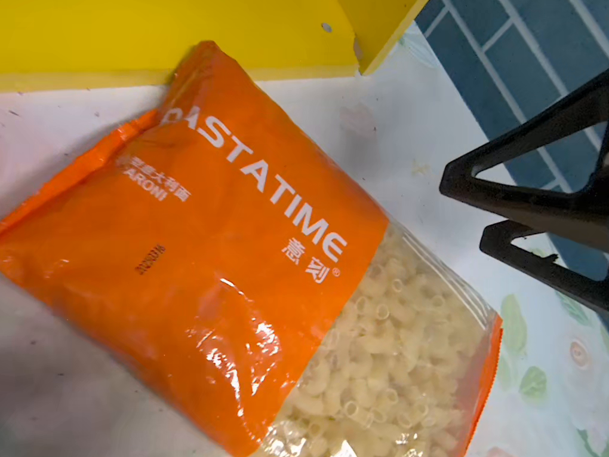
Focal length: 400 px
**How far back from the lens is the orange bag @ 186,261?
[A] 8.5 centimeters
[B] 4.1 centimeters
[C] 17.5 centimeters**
[C] 17.5 centimeters

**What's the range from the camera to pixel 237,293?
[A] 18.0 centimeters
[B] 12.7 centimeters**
[A] 18.0 centimeters

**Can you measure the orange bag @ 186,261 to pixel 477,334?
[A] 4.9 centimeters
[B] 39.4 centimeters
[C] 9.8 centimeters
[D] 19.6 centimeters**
[D] 19.6 centimeters

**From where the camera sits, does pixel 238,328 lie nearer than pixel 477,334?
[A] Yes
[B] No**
[A] Yes

